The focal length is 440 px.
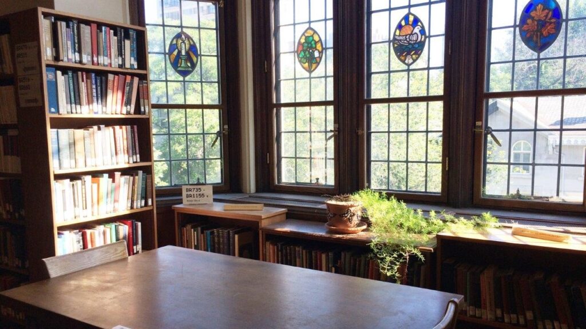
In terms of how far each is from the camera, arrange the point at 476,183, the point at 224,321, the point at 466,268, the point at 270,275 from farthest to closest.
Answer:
1. the point at 476,183
2. the point at 466,268
3. the point at 270,275
4. the point at 224,321

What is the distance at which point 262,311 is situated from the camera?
1.63 meters

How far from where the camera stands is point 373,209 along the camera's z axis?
297 centimetres

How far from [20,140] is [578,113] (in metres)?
3.69

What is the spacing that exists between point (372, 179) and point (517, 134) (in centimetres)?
112

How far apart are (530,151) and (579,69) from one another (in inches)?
22.9

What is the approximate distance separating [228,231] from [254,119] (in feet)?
3.80

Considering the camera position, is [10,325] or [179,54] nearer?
[10,325]

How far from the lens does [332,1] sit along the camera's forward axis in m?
3.66

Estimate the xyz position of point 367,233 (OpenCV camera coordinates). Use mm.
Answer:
(501, 466, 2982)

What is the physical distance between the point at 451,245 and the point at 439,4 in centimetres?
175

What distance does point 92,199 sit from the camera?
3.16 metres

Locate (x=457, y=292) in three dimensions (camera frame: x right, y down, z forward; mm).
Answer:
(979, 761, 2627)

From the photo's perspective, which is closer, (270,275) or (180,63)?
(270,275)

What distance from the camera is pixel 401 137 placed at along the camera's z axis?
3.45 meters

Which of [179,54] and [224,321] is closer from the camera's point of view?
[224,321]

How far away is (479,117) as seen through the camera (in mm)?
3125

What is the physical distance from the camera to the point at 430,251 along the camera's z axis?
8.57ft

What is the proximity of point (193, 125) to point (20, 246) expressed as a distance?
5.46 ft

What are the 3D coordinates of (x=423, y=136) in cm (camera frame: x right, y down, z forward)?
(100, -21, 336)

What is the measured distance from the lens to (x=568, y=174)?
9.39 feet

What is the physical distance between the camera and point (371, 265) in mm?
2885

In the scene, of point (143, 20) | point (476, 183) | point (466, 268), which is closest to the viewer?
point (466, 268)
